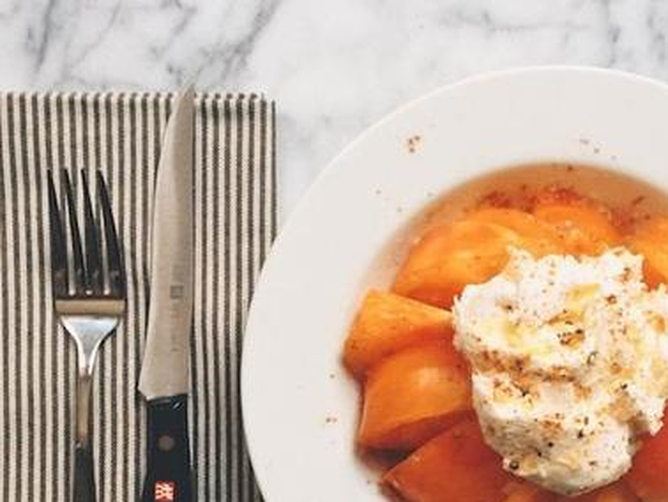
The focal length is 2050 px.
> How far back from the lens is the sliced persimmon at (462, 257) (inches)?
29.1 in
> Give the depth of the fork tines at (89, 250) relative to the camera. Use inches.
30.3 in
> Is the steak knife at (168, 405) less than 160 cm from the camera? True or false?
true
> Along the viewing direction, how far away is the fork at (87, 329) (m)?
0.781 m
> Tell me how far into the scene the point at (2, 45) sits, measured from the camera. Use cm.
80.1 cm
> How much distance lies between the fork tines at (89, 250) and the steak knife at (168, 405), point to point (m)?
0.065 m
